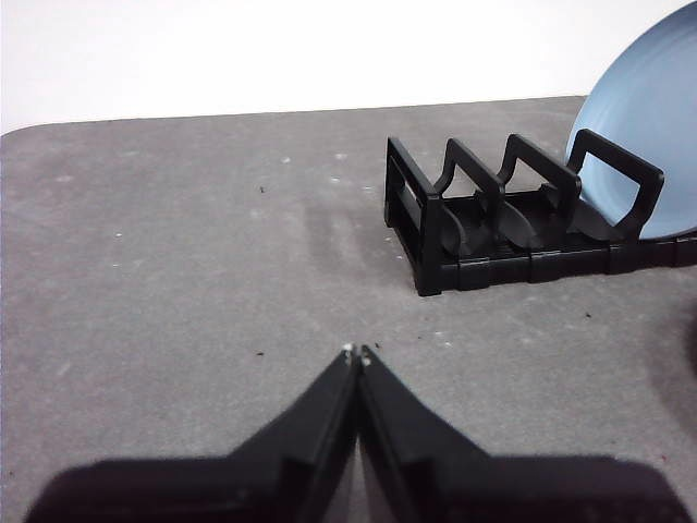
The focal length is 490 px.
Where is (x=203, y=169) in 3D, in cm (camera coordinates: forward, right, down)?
(56.8, -17.6, -10.7)

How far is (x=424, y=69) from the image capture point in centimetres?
78.1

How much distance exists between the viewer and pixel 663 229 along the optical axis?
36.9cm

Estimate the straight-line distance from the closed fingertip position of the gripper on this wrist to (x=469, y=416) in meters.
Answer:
0.165

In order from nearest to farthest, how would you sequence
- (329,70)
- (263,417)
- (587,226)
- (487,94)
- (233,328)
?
(263,417) → (233,328) → (587,226) → (329,70) → (487,94)

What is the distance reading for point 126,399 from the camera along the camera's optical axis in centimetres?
27.7

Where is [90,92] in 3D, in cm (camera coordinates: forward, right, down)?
(71.5, -38.2, -24.5)

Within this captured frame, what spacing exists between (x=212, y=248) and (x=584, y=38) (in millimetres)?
708

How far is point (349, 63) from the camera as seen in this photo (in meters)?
0.756

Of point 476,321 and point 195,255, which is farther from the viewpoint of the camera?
point 195,255

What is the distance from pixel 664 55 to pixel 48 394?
1.745ft

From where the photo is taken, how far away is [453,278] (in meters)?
0.363

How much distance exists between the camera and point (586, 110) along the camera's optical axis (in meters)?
0.469

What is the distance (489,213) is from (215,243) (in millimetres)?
228

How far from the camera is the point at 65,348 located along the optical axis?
31.2 cm

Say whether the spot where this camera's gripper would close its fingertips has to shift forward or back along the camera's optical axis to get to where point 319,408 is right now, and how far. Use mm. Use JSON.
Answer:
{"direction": "back", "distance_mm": 29}

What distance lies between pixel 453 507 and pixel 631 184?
44.9cm

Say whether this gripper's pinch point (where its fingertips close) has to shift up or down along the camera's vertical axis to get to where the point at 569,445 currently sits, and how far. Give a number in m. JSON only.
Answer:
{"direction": "down", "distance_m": 0.063}

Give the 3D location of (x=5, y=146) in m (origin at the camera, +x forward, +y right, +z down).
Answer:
(0.638, -0.452, -0.149)

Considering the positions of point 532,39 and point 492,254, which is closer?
point 492,254

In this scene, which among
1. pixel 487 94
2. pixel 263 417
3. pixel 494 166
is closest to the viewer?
pixel 263 417

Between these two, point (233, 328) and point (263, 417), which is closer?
point (263, 417)

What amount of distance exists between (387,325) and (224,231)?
19.0 centimetres

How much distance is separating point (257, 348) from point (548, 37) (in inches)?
28.54

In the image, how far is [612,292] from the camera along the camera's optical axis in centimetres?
36.4

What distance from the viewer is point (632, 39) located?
81.0 centimetres

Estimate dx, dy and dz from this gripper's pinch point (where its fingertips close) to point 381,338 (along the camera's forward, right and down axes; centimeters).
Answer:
(19.8, 1.5, 2.0)
